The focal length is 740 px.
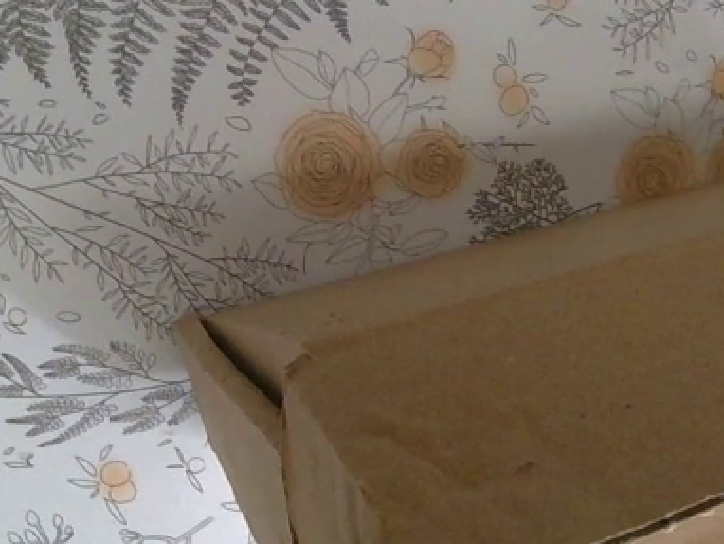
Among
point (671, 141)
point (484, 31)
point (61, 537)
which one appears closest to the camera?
point (61, 537)

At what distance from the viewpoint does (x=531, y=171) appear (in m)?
0.304

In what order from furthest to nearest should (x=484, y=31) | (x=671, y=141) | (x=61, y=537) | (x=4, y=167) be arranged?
1. (x=671, y=141)
2. (x=484, y=31)
3. (x=61, y=537)
4. (x=4, y=167)

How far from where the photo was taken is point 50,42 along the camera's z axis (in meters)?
0.243

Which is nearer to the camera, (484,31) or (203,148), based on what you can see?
(203,148)

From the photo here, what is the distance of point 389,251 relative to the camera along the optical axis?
0.289 m

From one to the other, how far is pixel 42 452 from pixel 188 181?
0.361 ft

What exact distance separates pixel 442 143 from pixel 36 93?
0.476 ft

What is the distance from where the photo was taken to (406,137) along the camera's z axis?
11.22 inches

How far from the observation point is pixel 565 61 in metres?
0.301

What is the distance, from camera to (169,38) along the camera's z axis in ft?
0.833

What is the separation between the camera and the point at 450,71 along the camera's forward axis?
28.7 centimetres

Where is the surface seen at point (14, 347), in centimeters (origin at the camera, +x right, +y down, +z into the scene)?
(-12.0, 2.6, 25.2)

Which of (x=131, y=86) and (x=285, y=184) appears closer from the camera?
(x=131, y=86)

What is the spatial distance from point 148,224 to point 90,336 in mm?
45

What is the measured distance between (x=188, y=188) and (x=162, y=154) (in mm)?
15

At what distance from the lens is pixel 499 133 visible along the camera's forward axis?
0.297 m

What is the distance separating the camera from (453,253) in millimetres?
290

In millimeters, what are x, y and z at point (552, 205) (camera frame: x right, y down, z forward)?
(79, -27, 309)

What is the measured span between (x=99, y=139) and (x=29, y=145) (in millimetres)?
22

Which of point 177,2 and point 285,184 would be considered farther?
point 285,184

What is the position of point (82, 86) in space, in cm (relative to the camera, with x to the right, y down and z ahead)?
(-9.2, -6.1, 24.7)

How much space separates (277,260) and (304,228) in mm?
16
